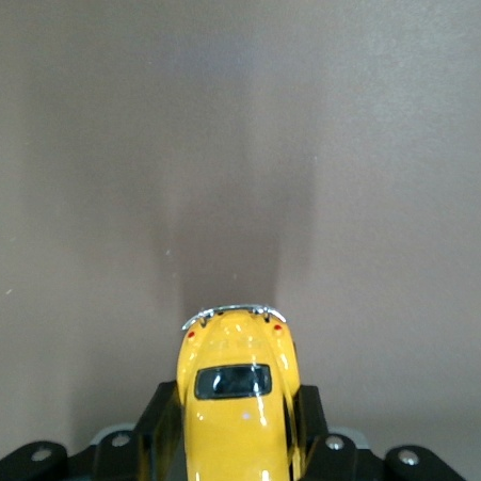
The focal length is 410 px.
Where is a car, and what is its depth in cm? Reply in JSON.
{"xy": [238, 381], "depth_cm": 14.0}
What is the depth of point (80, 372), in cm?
21.9
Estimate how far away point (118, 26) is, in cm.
20.2
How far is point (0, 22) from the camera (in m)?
0.203
